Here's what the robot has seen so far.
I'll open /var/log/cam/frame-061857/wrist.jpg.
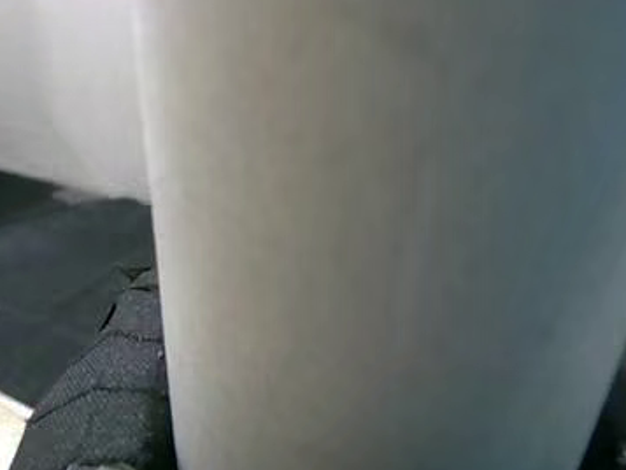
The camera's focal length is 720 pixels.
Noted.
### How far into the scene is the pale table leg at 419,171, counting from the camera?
51 millimeters

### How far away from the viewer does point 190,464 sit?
64 millimeters

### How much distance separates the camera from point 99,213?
746 millimeters

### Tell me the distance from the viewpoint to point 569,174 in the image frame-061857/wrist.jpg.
52 millimeters

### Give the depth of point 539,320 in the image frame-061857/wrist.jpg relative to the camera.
59 millimeters

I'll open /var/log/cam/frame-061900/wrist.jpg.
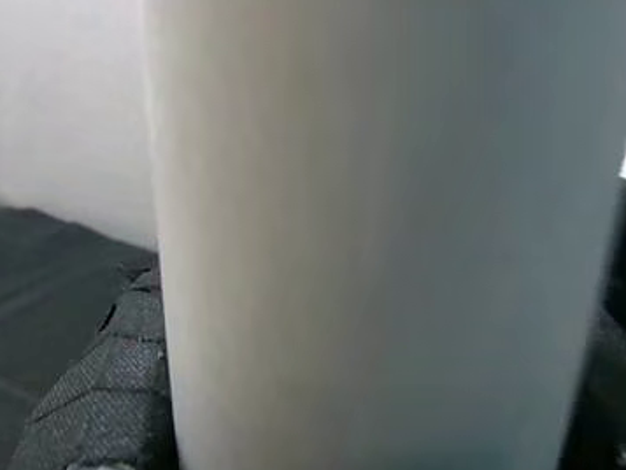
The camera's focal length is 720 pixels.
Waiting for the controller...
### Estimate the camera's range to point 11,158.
746 millimeters

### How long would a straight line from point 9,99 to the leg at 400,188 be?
750 millimeters

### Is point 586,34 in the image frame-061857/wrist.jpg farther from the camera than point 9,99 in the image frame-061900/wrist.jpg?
Nope

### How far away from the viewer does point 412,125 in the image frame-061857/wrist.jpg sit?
49 millimeters

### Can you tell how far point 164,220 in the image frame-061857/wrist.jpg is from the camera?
60 millimeters

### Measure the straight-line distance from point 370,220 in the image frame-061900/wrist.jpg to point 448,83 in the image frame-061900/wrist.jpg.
12 millimeters

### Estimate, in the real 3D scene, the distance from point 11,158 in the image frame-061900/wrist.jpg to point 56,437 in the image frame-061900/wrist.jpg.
753 millimeters

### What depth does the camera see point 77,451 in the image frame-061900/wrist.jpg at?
61 millimeters

